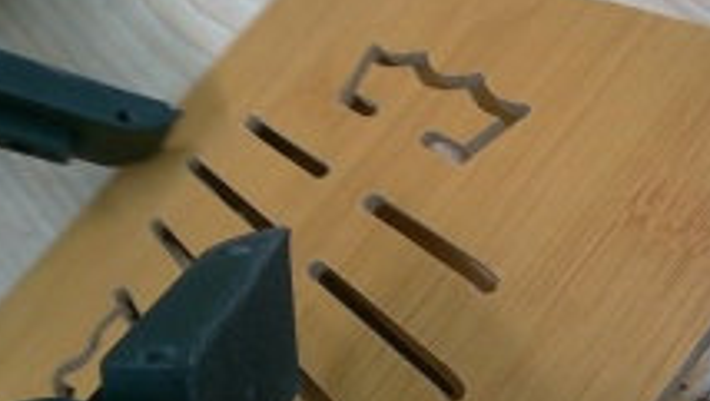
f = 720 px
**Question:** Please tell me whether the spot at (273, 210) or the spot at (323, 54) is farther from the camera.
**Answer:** spot at (323, 54)

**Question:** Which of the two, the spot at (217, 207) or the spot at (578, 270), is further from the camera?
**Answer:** spot at (217, 207)

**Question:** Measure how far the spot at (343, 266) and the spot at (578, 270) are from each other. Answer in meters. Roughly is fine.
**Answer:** 0.04

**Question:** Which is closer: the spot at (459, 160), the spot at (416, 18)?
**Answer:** spot at (459, 160)

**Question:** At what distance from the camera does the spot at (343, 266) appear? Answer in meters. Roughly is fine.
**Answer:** 0.11

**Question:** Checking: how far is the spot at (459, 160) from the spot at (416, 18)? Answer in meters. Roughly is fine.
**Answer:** 0.04

